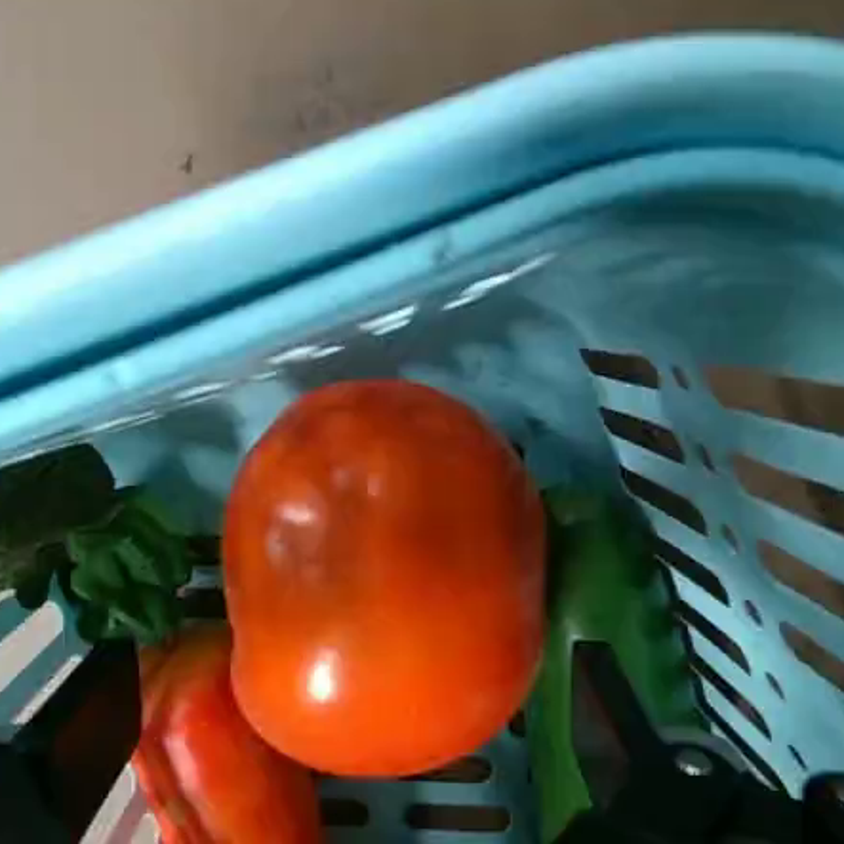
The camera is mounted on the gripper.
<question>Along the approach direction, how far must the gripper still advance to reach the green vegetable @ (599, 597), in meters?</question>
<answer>0.029 m</answer>
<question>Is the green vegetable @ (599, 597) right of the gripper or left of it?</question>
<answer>Right</answer>
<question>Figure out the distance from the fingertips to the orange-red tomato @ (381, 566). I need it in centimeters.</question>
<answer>2.9 cm</answer>
